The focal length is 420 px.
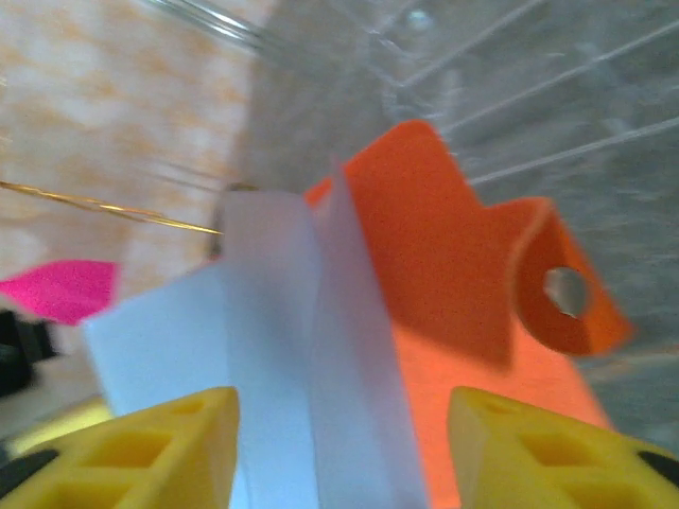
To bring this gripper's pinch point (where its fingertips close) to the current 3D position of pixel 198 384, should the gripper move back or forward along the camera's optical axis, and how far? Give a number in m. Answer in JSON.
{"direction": "forward", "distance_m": 0.039}

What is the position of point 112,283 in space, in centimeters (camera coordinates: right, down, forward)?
(-27.2, 3.8, 48.6)

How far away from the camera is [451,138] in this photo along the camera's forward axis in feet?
0.860

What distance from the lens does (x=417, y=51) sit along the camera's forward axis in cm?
31.3

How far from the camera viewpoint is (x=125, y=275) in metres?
0.631

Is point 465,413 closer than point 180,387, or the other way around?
point 465,413

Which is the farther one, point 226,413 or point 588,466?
point 226,413

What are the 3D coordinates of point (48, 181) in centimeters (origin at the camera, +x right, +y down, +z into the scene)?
(-42.3, -9.9, 58.8)

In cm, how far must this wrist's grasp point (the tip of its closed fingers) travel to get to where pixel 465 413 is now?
2.6

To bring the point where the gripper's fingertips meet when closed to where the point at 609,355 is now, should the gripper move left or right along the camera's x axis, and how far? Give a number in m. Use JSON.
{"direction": "right", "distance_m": 0.105}

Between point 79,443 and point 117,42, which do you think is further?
point 117,42

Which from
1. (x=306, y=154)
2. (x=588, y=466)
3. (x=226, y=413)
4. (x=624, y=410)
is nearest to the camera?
(x=588, y=466)

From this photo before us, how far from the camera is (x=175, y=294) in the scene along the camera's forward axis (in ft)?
0.444

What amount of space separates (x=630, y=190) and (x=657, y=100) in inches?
1.44

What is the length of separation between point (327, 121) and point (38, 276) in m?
0.373

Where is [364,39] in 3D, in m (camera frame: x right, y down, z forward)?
(0.019, -0.199, 0.388)

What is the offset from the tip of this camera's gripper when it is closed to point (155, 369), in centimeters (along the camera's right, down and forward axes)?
(-6.1, 0.3, 3.9)

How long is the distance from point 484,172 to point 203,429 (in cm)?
20.8

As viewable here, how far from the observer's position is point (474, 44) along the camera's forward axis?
0.846 feet

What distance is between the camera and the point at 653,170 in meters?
0.163

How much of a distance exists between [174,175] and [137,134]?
0.084 metres

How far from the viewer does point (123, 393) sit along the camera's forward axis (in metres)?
0.129

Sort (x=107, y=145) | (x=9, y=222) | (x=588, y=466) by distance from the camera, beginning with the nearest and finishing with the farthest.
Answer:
(x=588, y=466) < (x=9, y=222) < (x=107, y=145)

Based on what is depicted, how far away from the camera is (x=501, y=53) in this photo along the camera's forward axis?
235 mm

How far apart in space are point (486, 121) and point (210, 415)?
222 mm

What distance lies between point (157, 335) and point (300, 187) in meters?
0.327

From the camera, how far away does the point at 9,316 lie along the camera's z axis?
0.650 feet
